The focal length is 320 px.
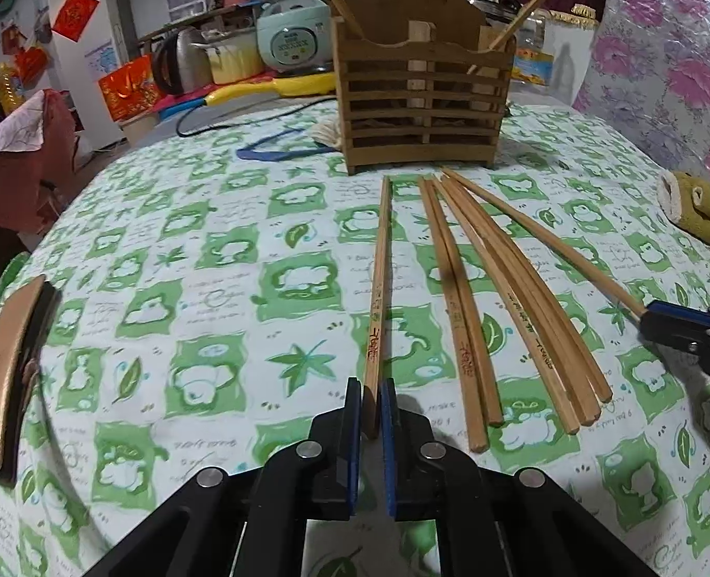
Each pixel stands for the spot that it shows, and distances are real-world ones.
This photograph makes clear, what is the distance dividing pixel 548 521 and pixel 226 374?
138 millimetres

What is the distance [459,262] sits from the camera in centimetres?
18.1

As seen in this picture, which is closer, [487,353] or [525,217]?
[487,353]

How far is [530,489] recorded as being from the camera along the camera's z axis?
55 mm

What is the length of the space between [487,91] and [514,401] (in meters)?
0.244

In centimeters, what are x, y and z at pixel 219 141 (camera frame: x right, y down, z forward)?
(-17.8, -19.5, 36.2)

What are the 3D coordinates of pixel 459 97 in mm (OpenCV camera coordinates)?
(84, -160, 221)

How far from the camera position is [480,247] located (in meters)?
0.187

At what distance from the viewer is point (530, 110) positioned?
42.4 centimetres

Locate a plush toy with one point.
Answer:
(702, 209)

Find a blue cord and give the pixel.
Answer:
(262, 156)

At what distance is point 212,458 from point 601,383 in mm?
183

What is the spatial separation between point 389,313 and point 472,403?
0.200 ft

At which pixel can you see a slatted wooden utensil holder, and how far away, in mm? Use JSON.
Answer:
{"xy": [422, 84], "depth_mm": 213}

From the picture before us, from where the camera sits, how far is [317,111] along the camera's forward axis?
0.400 meters

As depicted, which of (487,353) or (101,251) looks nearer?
(487,353)

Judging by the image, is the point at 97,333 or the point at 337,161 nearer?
the point at 97,333

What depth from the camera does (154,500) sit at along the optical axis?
9.4 cm

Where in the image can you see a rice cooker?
(294, 32)

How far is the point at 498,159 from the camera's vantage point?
281 mm

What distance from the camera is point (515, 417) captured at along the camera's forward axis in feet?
0.383
